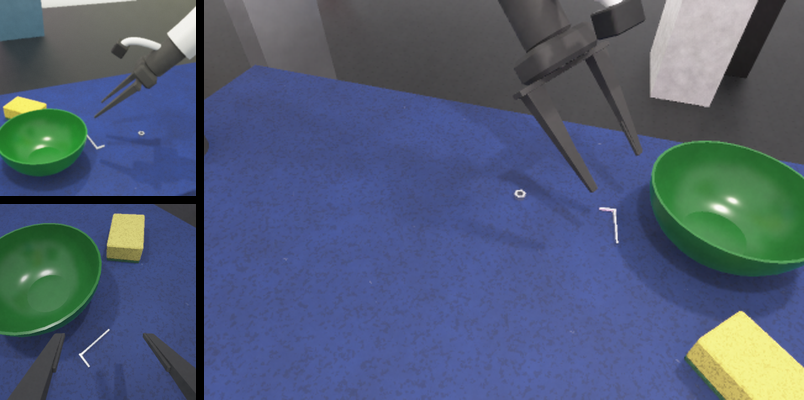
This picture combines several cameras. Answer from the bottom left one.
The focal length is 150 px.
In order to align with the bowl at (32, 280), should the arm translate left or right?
left
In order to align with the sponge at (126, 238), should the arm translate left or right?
right
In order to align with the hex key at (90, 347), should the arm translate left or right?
left
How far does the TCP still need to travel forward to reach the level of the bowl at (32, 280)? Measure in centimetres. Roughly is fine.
16
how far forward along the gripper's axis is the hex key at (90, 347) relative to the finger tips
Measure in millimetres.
65
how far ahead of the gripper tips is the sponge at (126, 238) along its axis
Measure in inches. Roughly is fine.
6
